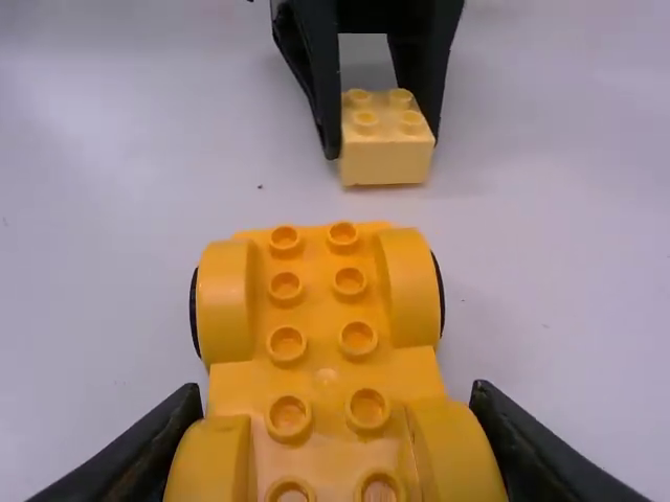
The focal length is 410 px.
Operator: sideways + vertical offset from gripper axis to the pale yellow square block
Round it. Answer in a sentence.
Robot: In its own frame, the gripper should go toward the pale yellow square block by 2 centimeters right and 5 centimeters up.
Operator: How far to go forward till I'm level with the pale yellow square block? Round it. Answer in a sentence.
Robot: For the fingertips to be even with the pale yellow square block, the arm must advance 8 centimeters.
